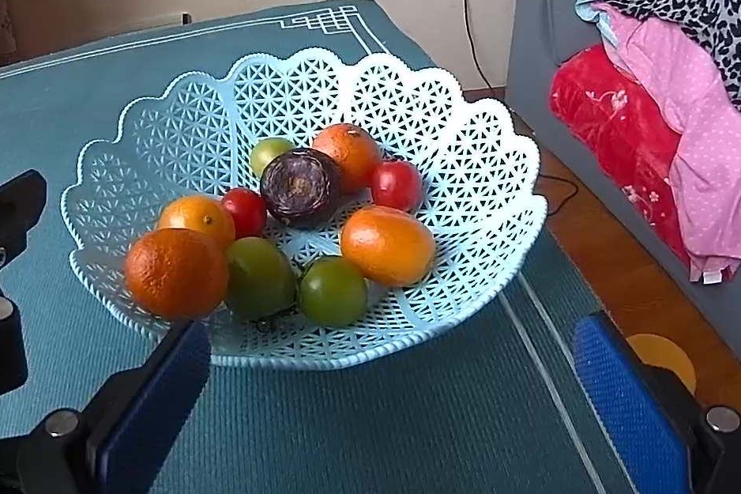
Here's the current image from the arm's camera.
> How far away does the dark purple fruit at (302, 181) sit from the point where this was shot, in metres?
0.236 metres from the camera.
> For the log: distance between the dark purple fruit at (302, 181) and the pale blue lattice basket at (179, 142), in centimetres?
Approximately 8.3 centimetres.
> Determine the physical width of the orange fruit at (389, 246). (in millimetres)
Approximately 42 millimetres.
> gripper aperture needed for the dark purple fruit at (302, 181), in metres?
Just about 0.039 metres.
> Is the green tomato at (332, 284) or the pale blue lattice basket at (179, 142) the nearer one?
That's the green tomato.
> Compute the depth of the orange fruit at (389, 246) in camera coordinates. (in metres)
0.204 metres.
